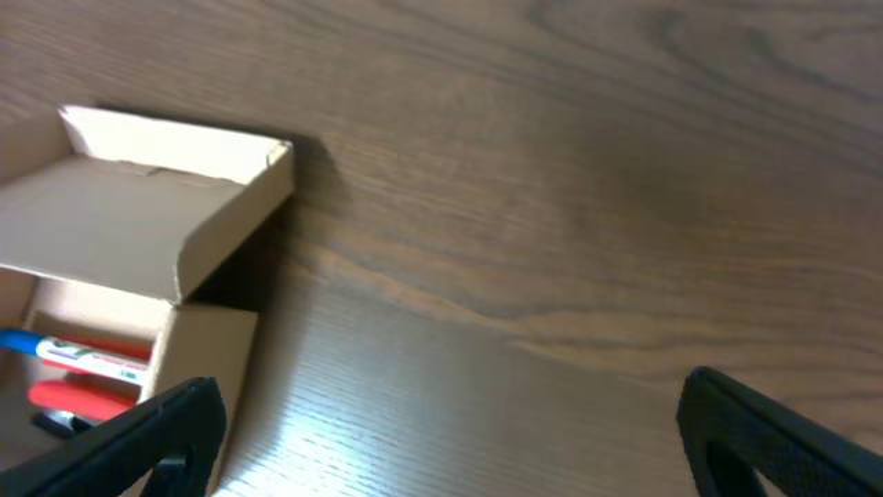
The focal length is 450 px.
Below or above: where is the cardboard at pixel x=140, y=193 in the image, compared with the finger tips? above
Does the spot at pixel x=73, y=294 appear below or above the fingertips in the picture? above
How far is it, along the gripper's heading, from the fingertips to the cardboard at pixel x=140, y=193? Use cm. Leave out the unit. 24.1
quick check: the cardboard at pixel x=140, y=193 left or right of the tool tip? left
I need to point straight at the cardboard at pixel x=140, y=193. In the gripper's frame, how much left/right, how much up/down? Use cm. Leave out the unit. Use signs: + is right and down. (-22.1, 3.0)
